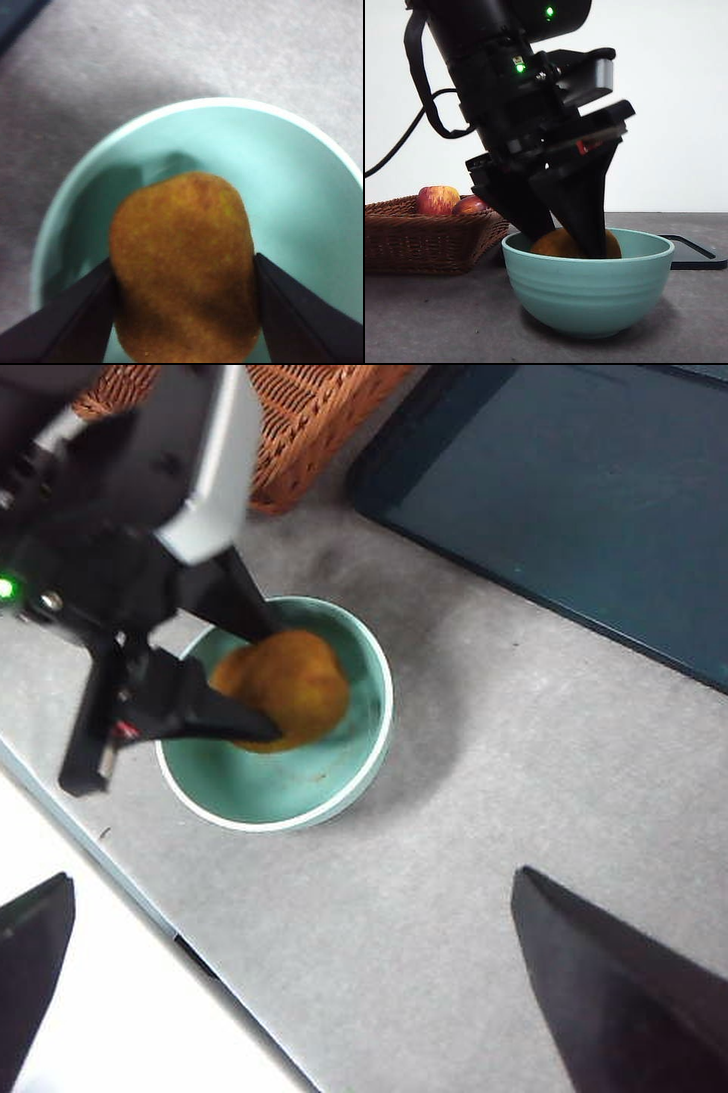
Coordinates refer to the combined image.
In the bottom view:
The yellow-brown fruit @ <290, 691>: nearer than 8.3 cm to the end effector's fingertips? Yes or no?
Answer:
no
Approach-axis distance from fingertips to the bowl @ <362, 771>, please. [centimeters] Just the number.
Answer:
16.0
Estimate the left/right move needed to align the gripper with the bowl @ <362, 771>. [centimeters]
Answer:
right 2.8
